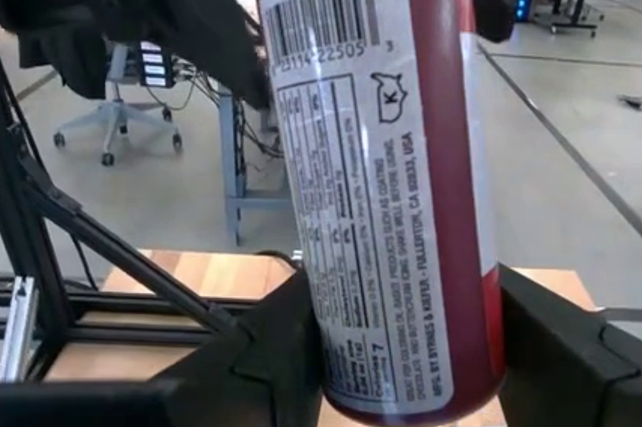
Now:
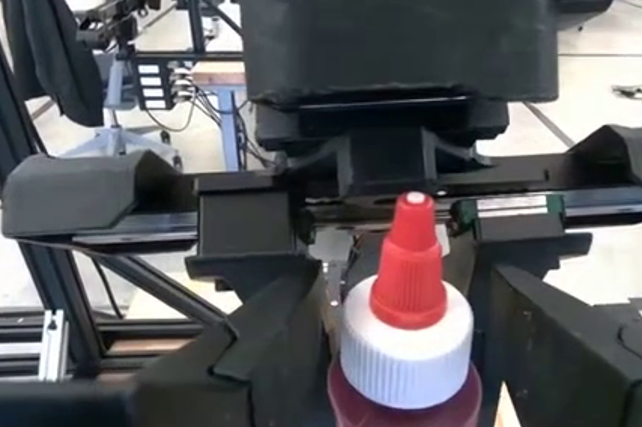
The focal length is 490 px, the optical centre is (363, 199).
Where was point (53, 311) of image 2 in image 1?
[23, 278]
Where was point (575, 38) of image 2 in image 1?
[586, 44]
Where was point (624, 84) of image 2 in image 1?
[631, 95]
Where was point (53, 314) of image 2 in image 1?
[23, 281]
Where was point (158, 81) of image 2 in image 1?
[160, 59]
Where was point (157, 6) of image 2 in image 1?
out of view
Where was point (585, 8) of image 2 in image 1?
moved
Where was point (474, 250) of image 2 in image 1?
moved
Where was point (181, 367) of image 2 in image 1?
on the gripper
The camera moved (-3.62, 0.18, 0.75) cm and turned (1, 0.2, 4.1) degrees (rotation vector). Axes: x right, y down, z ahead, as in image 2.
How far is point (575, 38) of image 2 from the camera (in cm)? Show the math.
Match in image 1: (586, 44)
Lens distortion: small
Corrected for the turn = (586, 44) rotated by (-1, -0.2, -4.1) degrees = (571, 38)
Parallax in x = 571 − 575 = -4 px, too small to triangulate
Depth by eye ≈ 552.9 cm
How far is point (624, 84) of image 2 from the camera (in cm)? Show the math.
Match in image 1: (631, 95)
Lens distortion: small
Corrected for the turn = (631, 95) rotated by (-1, -0.2, -4.1) degrees = (620, 85)
Parallax in x = 620 − 624 = -4 px, too small to triangulate
Depth by eye ≈ 421.1 cm
